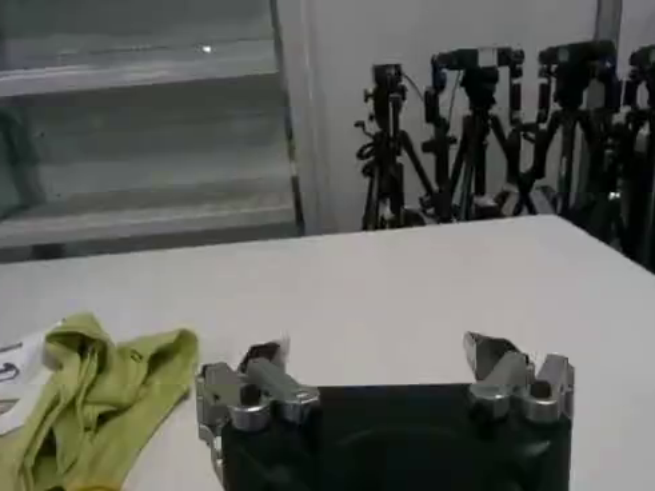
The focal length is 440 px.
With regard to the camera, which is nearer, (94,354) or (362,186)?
(94,354)

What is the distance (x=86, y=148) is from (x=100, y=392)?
4.510 ft

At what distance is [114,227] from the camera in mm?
1195

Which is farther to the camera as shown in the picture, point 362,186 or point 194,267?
point 362,186

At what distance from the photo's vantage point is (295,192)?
1.030 meters

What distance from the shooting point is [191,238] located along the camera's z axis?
59.46 inches

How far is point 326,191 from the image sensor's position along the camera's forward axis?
63.70 inches

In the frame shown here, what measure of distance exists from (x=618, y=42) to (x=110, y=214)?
69.70 inches

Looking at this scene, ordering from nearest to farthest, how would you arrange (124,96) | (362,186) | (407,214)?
(407,214)
(124,96)
(362,186)

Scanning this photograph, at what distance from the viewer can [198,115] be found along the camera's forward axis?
1.459 meters

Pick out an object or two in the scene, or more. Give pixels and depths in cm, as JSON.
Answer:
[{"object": "T-shirt", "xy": [92, 386], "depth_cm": 35.2}]

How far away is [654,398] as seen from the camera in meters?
0.295

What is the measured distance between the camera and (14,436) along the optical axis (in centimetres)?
34.4

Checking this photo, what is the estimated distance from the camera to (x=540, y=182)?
1462 millimetres

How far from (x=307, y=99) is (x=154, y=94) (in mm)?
673

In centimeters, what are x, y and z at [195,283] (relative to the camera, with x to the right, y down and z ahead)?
(-17.3, 5.0, 60.2)

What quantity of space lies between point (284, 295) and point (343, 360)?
161mm

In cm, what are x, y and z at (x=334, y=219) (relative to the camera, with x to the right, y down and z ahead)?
(2.9, -9.7, 167.5)
